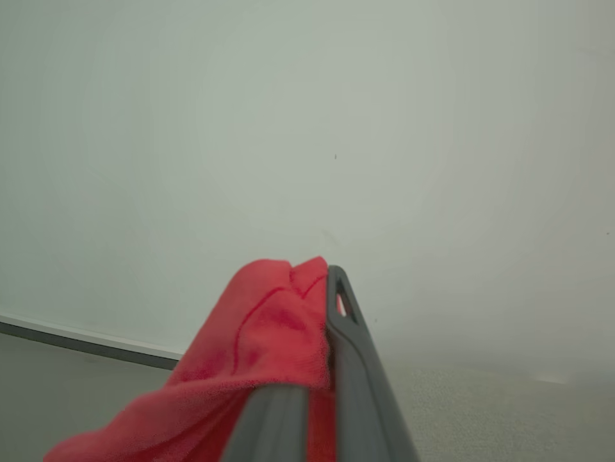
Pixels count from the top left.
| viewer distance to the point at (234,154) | 61.7 cm. |
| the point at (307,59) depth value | 55.1 cm. |
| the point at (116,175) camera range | 66.7 cm. |
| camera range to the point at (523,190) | 54.4 cm. |
